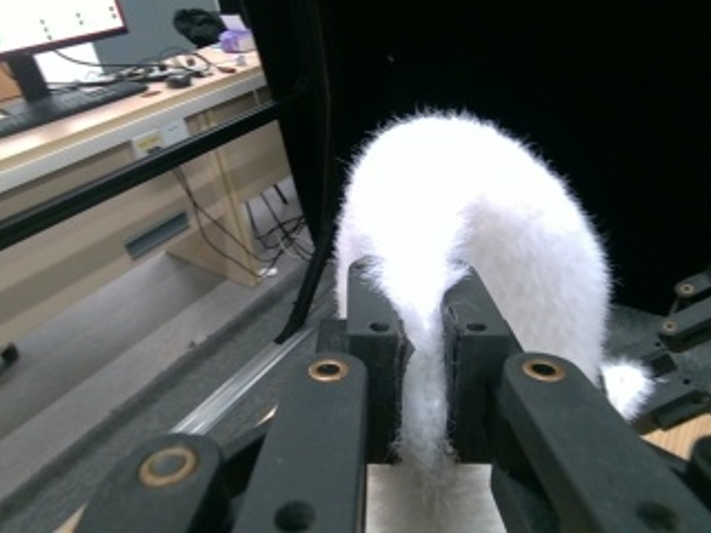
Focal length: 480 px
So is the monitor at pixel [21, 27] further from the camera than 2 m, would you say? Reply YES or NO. NO
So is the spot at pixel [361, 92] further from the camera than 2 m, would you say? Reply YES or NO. NO
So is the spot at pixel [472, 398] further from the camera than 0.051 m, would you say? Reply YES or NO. YES
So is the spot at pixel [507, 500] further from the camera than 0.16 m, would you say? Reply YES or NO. NO
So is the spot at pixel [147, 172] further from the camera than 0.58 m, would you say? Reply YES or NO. YES
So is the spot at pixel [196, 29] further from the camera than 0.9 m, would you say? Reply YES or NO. YES
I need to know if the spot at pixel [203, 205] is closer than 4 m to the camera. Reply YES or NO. YES
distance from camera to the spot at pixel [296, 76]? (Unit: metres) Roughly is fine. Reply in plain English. Along the camera's viewing axis, the spot at pixel [296, 76] is 1.3 m out.
